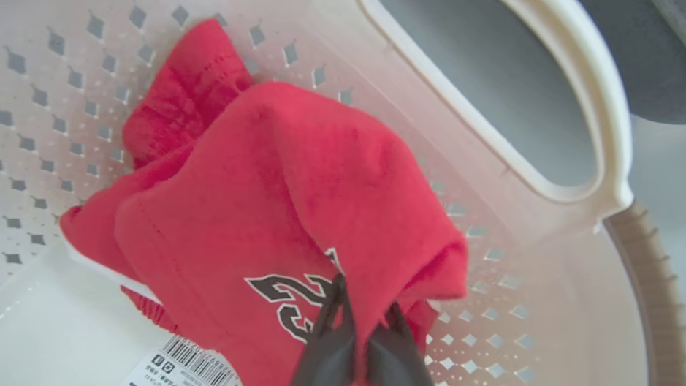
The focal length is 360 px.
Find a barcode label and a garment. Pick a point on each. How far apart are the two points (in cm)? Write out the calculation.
Barcode label: pixel (206, 365), depth ≈ 19.2 cm
Garment: pixel (248, 229), depth ≈ 11.6 cm
Gap across the image ≈ 8.6 cm
Depth gap = 19.2 − 11.6 = 7.6 cm
Straight-line distance = √(gap across the image² + depth gap²) = √(8.6² + 7.6²) = 11.5 cm
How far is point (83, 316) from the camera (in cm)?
17.2
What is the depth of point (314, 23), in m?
0.106
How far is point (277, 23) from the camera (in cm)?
10.9
